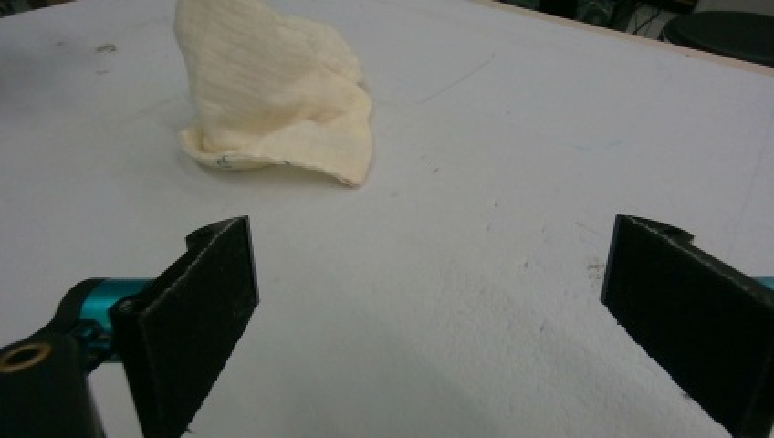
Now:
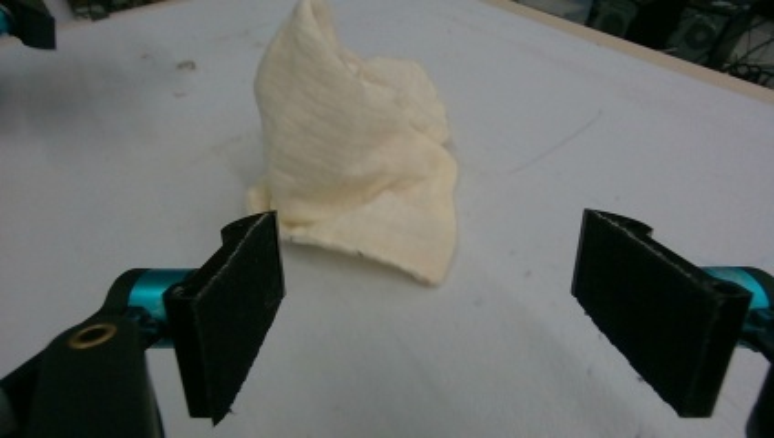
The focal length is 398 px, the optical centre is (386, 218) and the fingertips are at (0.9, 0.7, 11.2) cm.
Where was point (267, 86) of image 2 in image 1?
[186, 25]
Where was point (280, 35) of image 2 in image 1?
out of view
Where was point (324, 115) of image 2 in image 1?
[240, 42]
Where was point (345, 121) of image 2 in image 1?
[260, 48]
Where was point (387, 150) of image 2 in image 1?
[305, 84]
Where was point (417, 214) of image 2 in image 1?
[337, 134]
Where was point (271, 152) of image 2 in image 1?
[196, 83]
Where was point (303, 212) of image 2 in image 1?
[234, 140]
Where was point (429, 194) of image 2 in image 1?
[348, 122]
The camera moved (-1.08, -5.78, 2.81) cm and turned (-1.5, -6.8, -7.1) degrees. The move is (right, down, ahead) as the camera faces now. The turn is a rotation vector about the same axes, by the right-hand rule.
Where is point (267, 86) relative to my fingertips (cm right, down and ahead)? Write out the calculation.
In image 1: (186, 25)
Lens distortion: small
With the camera's turn undone = (186, 25) rotated by (1.5, 6.8, 7.1) degrees = (264, 2)
Disparity in y = 2 - 86 = -84 px
Pixels from centre = 2 - 218 = -216 px
Depth = (focal length * move down - pixels from centre * move ahead) / disparity = (398 * (-5.78) - (-216) * 2.81) / (-84) = (-2300.44 - (-606.96)) / (-84) = -1693.48 / (-84) = 20.2 cm
Right of the camera = (x - centre x) * depth / focal length = (267 - 386) * 20.2 / 398 = -6.0 cm
Down from the camera = (y - centre y) * depth / focal length = (86 - 218) * 20.2 / 398 = -6.7 cm
From the fingertips = (right, down, depth) - fingertips = (-6.0, -6.7, 20.2) - (0.9, 0.7, 11.2) = (-6.9, -7.4, 9.0) cm
Between the fingers? no
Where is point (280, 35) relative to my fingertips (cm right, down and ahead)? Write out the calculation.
In image 1: out of view, so can't triangulate
Estimated depth ≈ 18.6 cm
Right of the camera = (x - centre x) * depth / focal length = (280 - 386) * 18.6 / 398 = -5.0 cm
Down from the camera = (y - centre y) * depth / focal length = (35 - 218) * 18.6 / 398 = -8.6 cm
From the fingertips = (right, down, depth) - fingertips = (-5.0, -8.6, 18.6) - (0.9, 0.7, 11.2) = (-5.9, -9.3, 7.4) cm
Between the fingers? no
